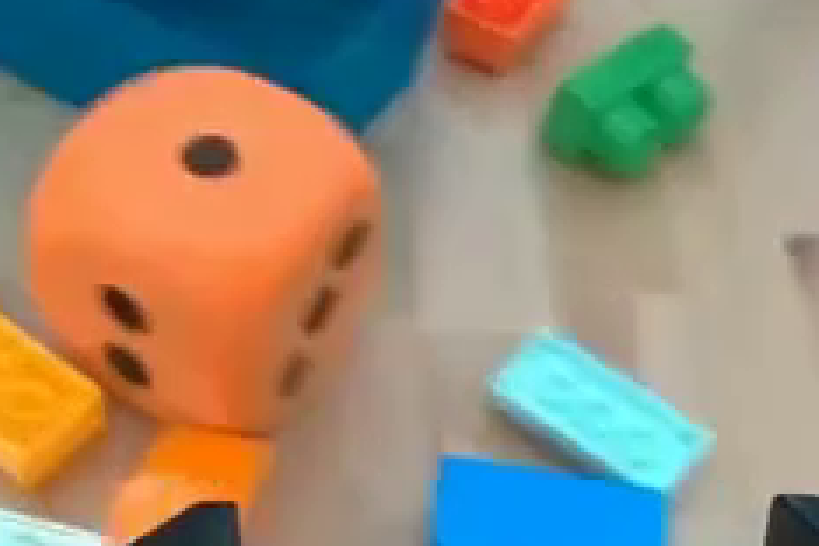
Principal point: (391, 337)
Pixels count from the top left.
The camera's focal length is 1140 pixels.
<question>Identify the orange die and give its position relative to the camera as x, y, z in m, using the axes x right, y down, z forward.</question>
<answer>(-0.049, -0.023, 0.294)</answer>
